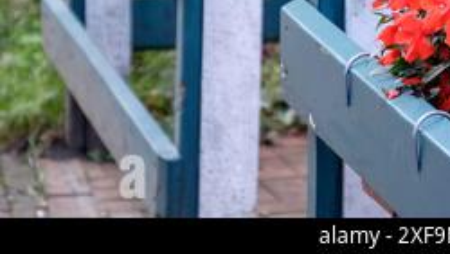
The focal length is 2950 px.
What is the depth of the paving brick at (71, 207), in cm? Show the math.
Endpoints: (48, 206), (96, 206)
Physical span ≈ 14.4 cm
Span in pixels = 96 − 48 = 48 px
Depth = focal length × physical span / span in pixels = 2950 × 14.4 / 48 = 885.0 cm
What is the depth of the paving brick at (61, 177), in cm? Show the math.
Endpoints: (40, 177), (87, 177)
Physical span ≈ 14.7 cm
Span in pixels = 87 − 40 = 47 px
Depth = focal length × physical span / span in pixels = 2950 × 14.7 / 47 = 922.7 cm
